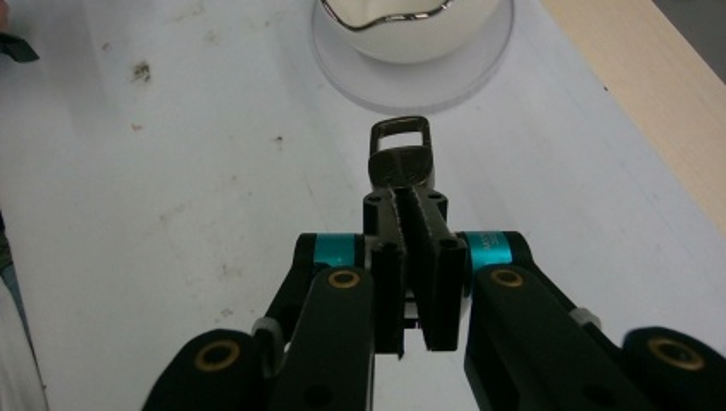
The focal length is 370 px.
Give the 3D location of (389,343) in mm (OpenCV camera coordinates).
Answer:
(6, 32, 86)

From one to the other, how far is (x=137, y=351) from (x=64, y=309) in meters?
0.079

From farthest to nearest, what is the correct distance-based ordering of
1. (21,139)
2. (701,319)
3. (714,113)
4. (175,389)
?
(21,139), (714,113), (701,319), (175,389)

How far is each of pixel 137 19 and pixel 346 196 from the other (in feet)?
0.920

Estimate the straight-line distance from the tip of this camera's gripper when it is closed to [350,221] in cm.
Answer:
17.8

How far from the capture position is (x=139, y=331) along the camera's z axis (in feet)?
0.965

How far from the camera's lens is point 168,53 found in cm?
34.8

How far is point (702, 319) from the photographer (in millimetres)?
248

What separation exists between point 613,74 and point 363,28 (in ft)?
0.684

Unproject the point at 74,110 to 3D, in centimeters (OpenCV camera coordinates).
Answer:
(-27.2, -8.9, 34.9)

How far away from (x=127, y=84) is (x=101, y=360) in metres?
0.243

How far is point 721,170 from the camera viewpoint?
267mm

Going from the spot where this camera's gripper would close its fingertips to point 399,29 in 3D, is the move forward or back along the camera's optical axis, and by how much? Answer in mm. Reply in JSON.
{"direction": "forward", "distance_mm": 116}

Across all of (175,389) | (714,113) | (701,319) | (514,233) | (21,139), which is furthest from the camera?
(21,139)

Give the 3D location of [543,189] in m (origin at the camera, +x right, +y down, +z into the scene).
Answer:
(0.135, -0.012, 0.277)

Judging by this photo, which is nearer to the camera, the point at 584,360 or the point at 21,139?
the point at 584,360

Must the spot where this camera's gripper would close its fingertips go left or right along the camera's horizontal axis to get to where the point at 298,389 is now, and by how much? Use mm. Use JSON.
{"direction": "left", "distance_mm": 17}

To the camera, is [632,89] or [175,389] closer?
[175,389]

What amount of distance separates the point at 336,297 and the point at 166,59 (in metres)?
0.366

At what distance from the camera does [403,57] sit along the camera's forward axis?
257mm

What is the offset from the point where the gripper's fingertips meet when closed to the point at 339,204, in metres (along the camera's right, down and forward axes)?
(-0.027, -0.007, 0.181)

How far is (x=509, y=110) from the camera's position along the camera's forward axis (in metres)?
0.293

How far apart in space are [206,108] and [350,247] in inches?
11.43

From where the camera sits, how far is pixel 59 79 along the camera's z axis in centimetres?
35.9

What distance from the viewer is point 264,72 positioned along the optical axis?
32.9 centimetres

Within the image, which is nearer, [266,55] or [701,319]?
[701,319]

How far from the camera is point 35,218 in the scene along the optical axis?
329 millimetres
